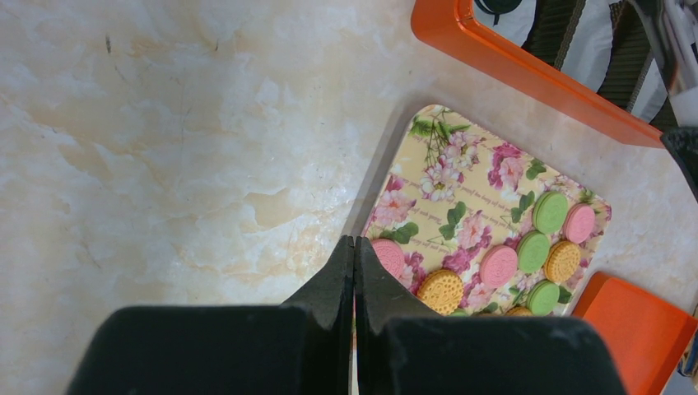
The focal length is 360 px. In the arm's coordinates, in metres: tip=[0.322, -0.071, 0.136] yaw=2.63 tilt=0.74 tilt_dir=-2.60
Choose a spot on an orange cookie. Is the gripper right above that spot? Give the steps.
Orange cookie: pixel (439, 292)
Spot straight below the gripper: (285, 188)
Gap right in the image ≈ 0.134 m
Gap up in the image ≈ -0.106 m
Image right, in the arm's axes = (cos(yaw), sin(yaw)) = (cos(2.63), sin(2.63)) = (-0.872, 0.490)
Image up, in the arm's axes = (-sin(yaw), cos(yaw)) = (-0.490, -0.872)
Move = gap right * image right + gap up * image up = 0.134 * (-0.872, 0.490) + (-0.106) * (-0.490, -0.872) = (-0.065, 0.158) m
Target = tip + move = (0.322, -0.071) + (-0.065, 0.158) = (0.257, 0.087) m
Length of the move = sqrt((-0.065)^2 + 0.158^2) = 0.171 m
Lined up (within 0.02 m)? 0.171 >= 0.02, so no
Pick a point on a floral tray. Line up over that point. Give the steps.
Floral tray: pixel (463, 185)
Spot straight below the gripper: (285, 188)
Gap right in the image ≈ 0.159 m
Gap up in the image ≈ -0.011 m
Image right, in the arm's axes = (cos(yaw), sin(yaw)) = (cos(2.63), sin(2.63)) = (-0.872, 0.490)
Image up, in the arm's axes = (-sin(yaw), cos(yaw)) = (-0.490, -0.872)
Move = gap right * image right + gap up * image up = 0.159 * (-0.872, 0.490) + (-0.011) * (-0.490, -0.872) = (-0.133, 0.088) m
Target = tip + move = (0.322, -0.071) + (-0.133, 0.088) = (0.189, 0.017) m
Length of the move = sqrt((-0.133)^2 + 0.088^2) = 0.159 m
Lined up already (within 0.02 m)? 0.159 >= 0.02, so no
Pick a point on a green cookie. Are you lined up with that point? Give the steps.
Green cookie: pixel (534, 244)
Spot straight below the gripper: (285, 188)
Gap right in the image ≈ 0.253 m
Gap up in the image ≈ -0.079 m
Image right, in the arm's axes = (cos(yaw), sin(yaw)) = (cos(2.63), sin(2.63)) = (-0.872, 0.490)
Image up, in the arm's axes = (-sin(yaw), cos(yaw)) = (-0.490, -0.872)
Move = gap right * image right + gap up * image up = 0.253 * (-0.872, 0.490) + (-0.079) * (-0.490, -0.872) = (-0.182, 0.193) m
Target = tip + move = (0.322, -0.071) + (-0.182, 0.193) = (0.140, 0.122) m
Length of the move = sqrt((-0.182)^2 + 0.193^2) = 0.265 m
Lined up (within 0.02 m)? 0.265 >= 0.02, so no
